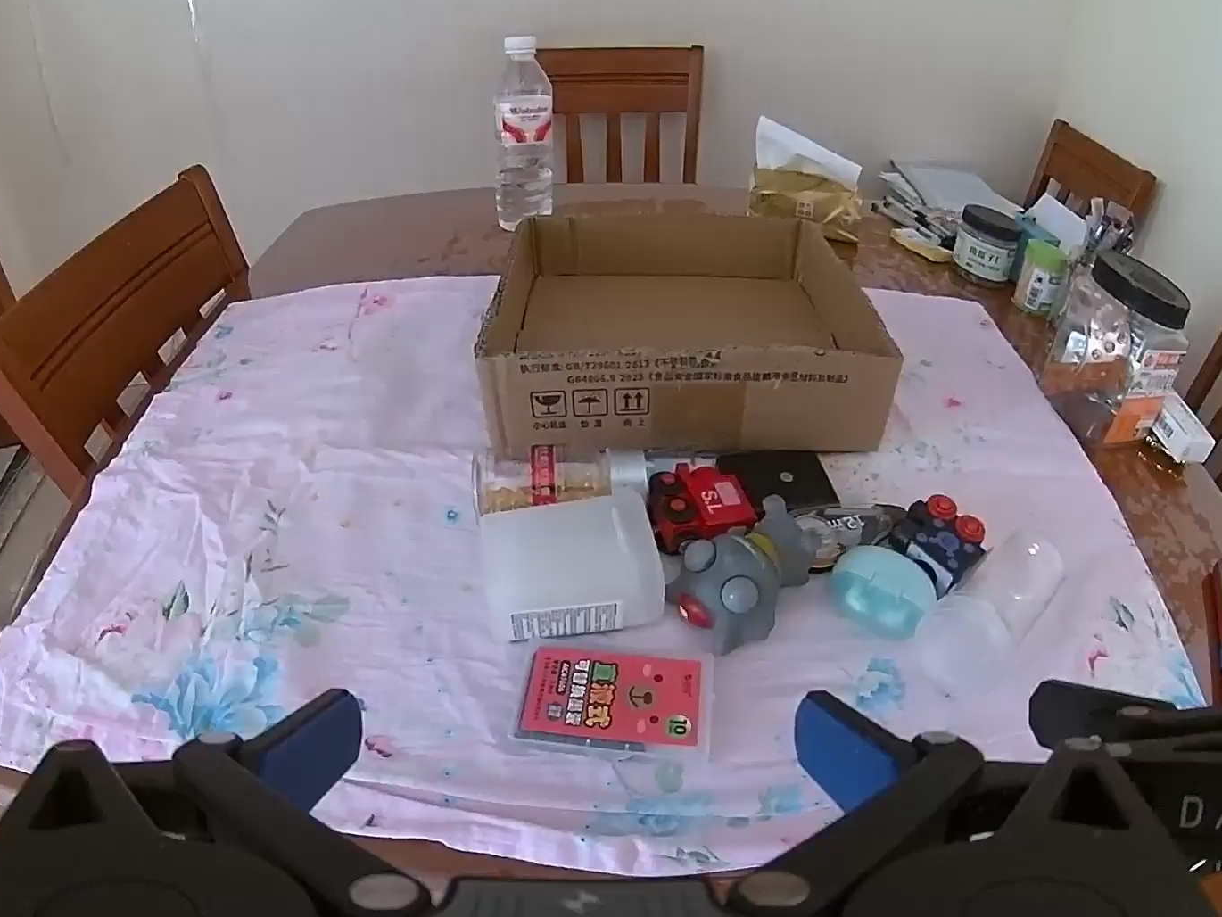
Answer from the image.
Is the white container at (569,569) less than 190mm in width?
A) No
B) Yes
Answer: B
To land on the white container at (569,569), should the cardboard box at (654,367) move up or down on screen?
A) down
B) up
Answer: A
The cardboard box at (654,367) needs to end up where the grey toy at (732,577) is; how far left/right, up/down and forward/back should it go by the camera's axes?
A) right by 29mm, then up by 113mm, then back by 60mm
B) right by 29mm, then down by 113mm, then back by 60mm
C) left by 29mm, then down by 113mm, then back by 60mm
D) left by 29mm, then up by 113mm, then back by 60mm
Answer: B
